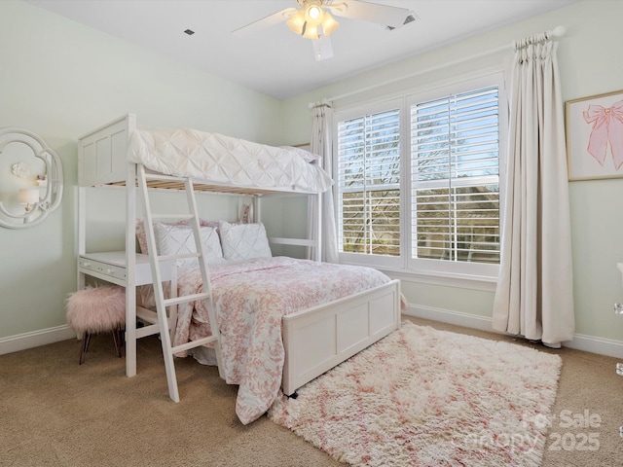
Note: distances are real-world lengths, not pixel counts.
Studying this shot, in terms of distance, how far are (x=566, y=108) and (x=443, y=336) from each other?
2.07 metres

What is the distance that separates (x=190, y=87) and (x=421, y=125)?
8.20 ft

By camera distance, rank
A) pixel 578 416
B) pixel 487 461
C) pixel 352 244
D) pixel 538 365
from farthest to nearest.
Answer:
pixel 352 244, pixel 538 365, pixel 578 416, pixel 487 461

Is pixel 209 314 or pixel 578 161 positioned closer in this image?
pixel 209 314

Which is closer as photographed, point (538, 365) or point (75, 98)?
point (538, 365)

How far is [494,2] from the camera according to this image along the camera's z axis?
2621mm

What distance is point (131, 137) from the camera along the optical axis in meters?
2.17

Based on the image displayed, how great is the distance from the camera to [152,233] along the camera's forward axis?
207 centimetres

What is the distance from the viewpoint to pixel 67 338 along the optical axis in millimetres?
2863

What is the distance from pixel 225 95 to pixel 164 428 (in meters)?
3.52

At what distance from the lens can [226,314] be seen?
6.98 ft

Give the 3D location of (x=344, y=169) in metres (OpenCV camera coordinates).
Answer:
(0.39, -0.76, 3.98)

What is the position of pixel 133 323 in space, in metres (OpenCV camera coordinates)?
(-1.17, 0.59, 2.21)

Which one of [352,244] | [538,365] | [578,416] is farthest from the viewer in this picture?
[352,244]

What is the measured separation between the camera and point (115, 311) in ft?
7.91

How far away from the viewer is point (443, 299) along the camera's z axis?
334 cm

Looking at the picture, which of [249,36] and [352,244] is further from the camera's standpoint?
[352,244]

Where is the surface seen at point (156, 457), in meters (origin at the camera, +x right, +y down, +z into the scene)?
(-0.67, 0.97, 1.44)

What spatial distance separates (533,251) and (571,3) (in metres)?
1.95

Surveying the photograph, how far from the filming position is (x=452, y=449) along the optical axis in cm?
148

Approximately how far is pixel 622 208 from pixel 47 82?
455 cm

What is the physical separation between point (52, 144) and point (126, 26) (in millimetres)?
1198

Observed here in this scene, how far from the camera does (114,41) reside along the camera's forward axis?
307 centimetres
